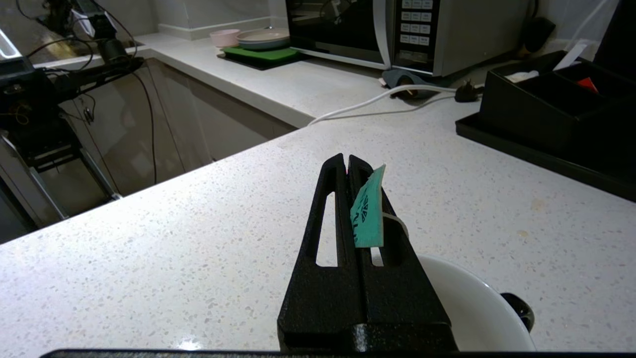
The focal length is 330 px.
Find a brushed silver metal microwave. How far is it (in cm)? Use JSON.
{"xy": [431, 38], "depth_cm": 57.7}
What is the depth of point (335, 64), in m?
0.849
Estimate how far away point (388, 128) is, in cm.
50.9
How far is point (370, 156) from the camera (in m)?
0.443
